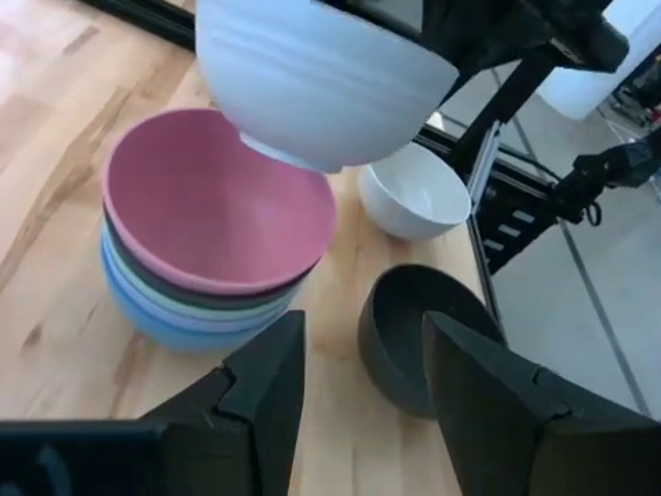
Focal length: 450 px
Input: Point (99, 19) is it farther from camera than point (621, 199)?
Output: Nope.
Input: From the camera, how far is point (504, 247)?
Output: ~34.8 inches.
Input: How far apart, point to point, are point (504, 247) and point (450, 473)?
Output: ~22.8 inches.
